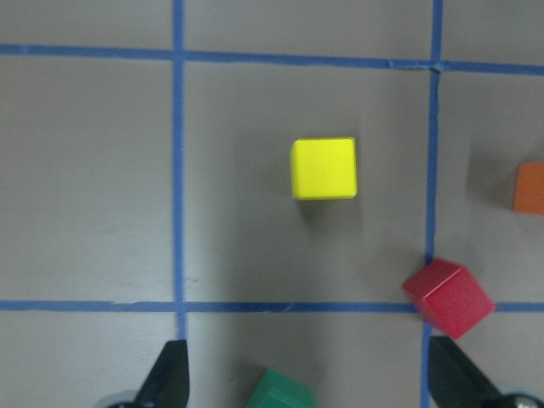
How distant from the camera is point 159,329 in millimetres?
377

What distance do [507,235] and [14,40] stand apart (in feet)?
1.656

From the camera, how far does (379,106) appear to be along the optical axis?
37.9cm

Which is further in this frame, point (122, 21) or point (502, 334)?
point (502, 334)

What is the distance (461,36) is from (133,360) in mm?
444

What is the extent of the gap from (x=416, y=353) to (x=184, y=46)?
0.372m

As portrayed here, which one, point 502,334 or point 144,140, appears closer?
point 144,140

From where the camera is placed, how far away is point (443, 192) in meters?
0.385

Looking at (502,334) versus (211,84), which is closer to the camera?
(211,84)

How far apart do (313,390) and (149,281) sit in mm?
192

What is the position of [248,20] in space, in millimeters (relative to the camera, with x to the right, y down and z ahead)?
(-24, -173, 370)

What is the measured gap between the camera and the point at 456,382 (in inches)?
4.81

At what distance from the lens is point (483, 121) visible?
15.12 inches

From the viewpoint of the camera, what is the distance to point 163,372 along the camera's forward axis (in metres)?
0.122

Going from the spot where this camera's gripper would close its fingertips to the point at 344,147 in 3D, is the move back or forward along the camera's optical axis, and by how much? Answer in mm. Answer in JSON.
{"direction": "forward", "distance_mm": 168}

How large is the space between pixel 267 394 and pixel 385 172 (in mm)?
229

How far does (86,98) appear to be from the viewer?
1.199 ft

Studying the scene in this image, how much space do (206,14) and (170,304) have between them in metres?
0.276

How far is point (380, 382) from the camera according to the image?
1.279ft

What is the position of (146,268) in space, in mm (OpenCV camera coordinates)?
(-121, 59, 374)

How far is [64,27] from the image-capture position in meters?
0.362

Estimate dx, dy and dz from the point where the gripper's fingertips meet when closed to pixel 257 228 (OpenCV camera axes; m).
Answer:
(-0.028, -0.036, 0.217)

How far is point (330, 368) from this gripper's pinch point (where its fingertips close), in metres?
0.252

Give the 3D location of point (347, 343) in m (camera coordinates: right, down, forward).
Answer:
(0.071, 0.136, 0.387)

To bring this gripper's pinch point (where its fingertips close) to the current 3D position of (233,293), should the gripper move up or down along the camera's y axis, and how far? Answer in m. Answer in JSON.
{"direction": "down", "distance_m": 0.027}
